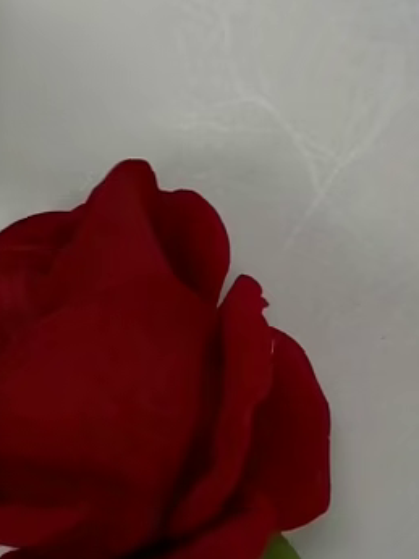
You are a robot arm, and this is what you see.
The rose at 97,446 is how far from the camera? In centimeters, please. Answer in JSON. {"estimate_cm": 9.2}
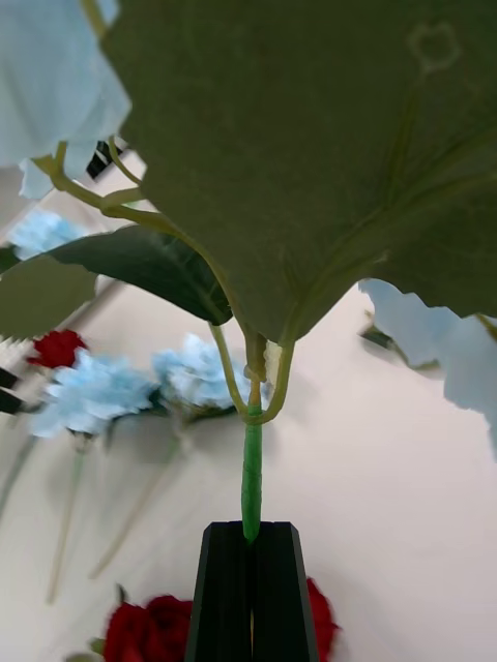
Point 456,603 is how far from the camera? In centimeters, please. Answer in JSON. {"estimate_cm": 28.8}
